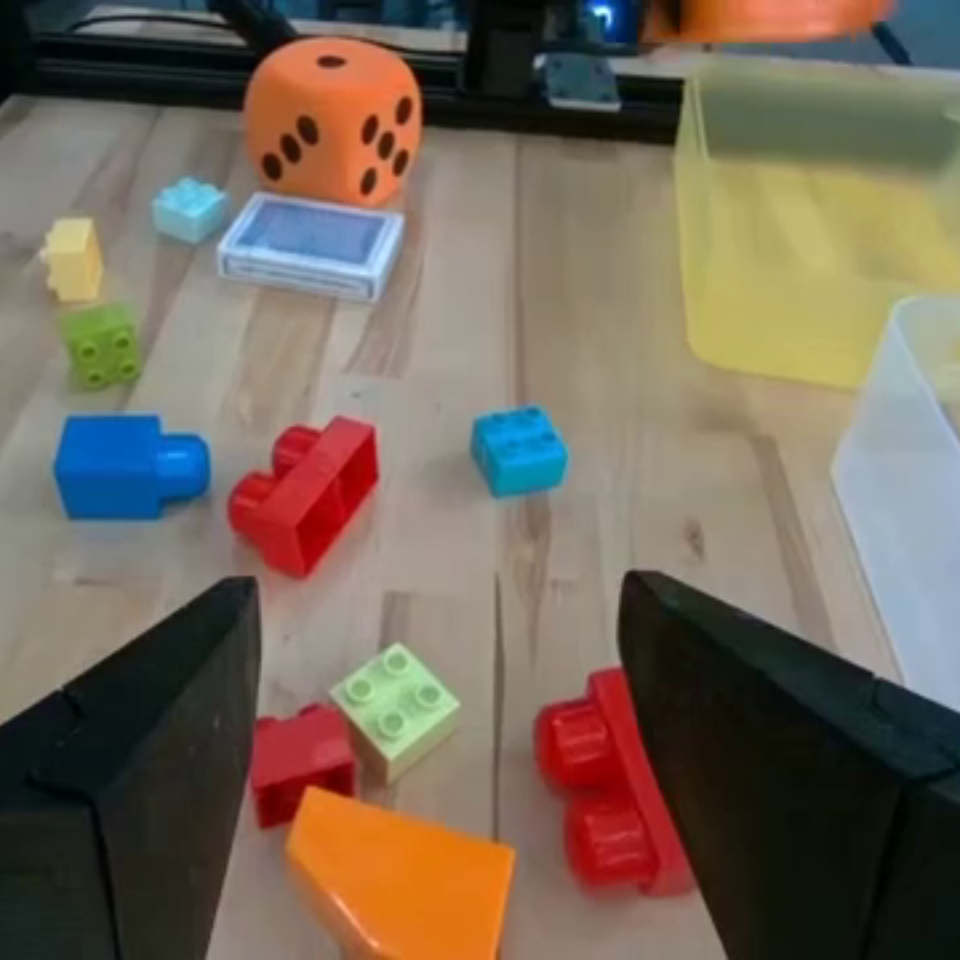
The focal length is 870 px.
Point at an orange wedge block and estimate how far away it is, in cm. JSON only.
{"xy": [396, 881], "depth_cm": 23.6}
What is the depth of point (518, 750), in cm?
29.7
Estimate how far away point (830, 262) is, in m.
0.520
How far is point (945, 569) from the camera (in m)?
0.303
